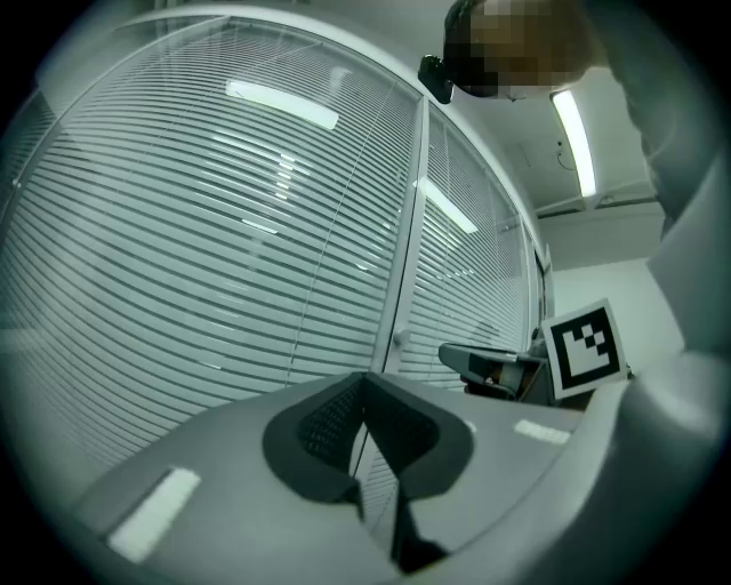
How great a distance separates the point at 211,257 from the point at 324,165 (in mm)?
273

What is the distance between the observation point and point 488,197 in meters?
0.749

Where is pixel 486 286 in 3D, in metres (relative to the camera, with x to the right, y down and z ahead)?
(0.461, -0.021, 0.583)

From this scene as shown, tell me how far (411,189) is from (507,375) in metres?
0.446

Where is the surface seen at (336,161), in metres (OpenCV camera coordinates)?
(-0.063, -0.279, 0.316)

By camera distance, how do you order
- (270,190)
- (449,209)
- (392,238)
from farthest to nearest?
(449,209) > (392,238) > (270,190)

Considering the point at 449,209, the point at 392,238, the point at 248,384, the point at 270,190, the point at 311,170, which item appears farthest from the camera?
the point at 449,209

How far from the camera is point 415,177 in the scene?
0.410 m

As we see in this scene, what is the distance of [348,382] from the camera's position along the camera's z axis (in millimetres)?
91

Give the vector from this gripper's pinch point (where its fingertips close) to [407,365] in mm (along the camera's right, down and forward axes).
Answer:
(83, 108, 247)

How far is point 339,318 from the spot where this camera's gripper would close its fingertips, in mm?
193

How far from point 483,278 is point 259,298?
700mm

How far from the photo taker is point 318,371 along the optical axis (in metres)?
0.265

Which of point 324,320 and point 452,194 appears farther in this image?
point 452,194

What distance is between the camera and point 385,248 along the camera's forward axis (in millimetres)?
360

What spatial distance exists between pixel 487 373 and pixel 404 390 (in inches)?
4.56

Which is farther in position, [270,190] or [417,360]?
[417,360]

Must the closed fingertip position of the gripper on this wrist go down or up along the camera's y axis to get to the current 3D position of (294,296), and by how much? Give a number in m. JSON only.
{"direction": "up", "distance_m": 0.046}

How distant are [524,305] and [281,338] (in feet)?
4.404

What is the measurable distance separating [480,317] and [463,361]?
48.5 centimetres

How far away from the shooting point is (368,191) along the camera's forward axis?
1.149ft

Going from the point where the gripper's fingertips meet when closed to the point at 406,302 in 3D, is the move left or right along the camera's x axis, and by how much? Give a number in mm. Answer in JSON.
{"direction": "right", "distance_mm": 72}

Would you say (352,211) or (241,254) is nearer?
(241,254)

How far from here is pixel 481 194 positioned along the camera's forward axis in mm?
694

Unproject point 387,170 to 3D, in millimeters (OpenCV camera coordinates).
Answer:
(57, -311, 388)

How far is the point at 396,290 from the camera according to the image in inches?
13.40

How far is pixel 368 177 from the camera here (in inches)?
13.97
